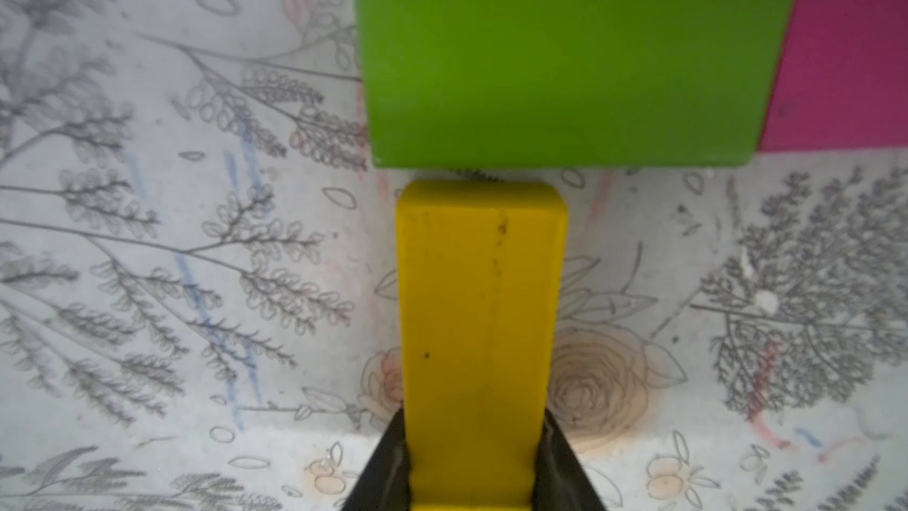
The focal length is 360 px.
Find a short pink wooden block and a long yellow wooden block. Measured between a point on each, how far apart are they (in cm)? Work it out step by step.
Short pink wooden block: pixel (880, 34), depth ~ 5.2 cm
Long yellow wooden block: pixel (480, 324), depth ~ 6.8 cm
Difference in the image plane ~ 7.2 cm
Depth difference = 6.8 - 5.2 = 1.6 cm
Straight-line distance = sqrt(difference in the image plane**2 + depth difference**2) = sqrt(7.2**2 + 1.6**2) = 7.4 cm
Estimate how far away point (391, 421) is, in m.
0.09
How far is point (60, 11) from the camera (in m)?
0.06
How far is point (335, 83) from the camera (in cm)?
6.7
